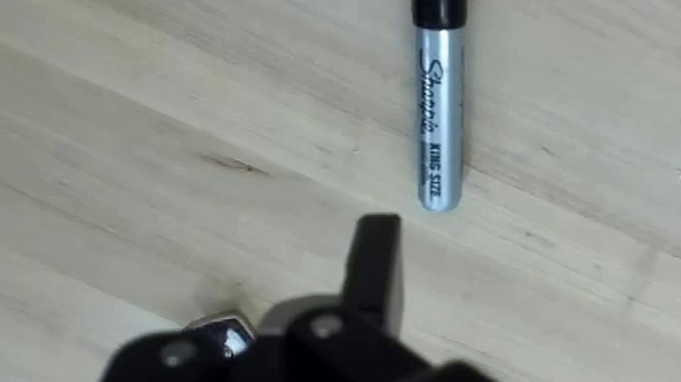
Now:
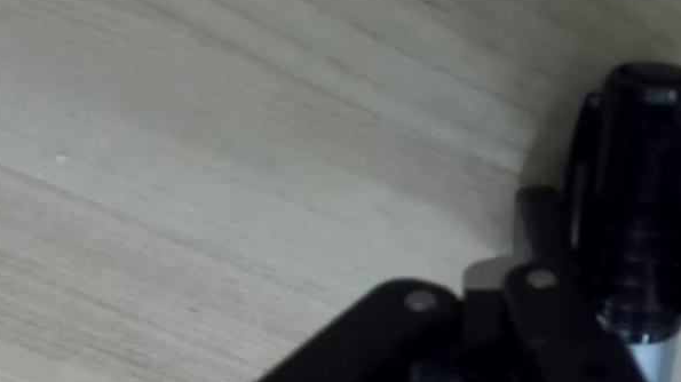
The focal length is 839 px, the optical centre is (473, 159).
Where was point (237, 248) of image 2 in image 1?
[312, 5]
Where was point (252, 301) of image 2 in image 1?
[320, 33]
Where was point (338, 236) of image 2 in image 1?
out of view
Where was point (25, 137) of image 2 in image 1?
out of view
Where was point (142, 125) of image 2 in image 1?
out of view
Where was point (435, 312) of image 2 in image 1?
on the gripper
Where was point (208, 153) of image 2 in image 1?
out of view
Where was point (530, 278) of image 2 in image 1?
on the gripper
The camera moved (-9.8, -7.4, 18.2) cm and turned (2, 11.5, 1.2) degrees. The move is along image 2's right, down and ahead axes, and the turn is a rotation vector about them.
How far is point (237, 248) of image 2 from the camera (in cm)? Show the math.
In image 1: (312, 5)
Lens distortion: small
With the camera's turn undone = (312, 5) rotated by (-2, -11.5, -1.2) degrees = (126, 32)
Shift in y = 32 - 248 = -216 px
Pixels from centre = 32 - 159 = -127 px
Depth = (focal length · move down - pixels from centre · move ahead) / shift = (839 · (-7.4) - (-127) · 18.2) / (-216) = (-6208.6 - (-2311.4)) / (-216) = -3897.2 / (-216) = 18.0 cm
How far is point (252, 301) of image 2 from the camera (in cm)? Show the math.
In image 1: (320, 33)
Lens distortion: small
With the camera's turn undone = (320, 33) rotated by (-2, -11.5, -1.2) degrees = (136, 62)
Shift in y = 62 - 301 = -239 px
Pixels from centre = 62 - 159 = -97 px
Depth = (focal length · move down - pixels from centre · move ahead) / shift = (839 · (-7.4) - (-97) · 18.2) / (-239) = (-6208.6 - (-1765.4)) / (-239) = -4443.2 / (-239) = 18.6 cm
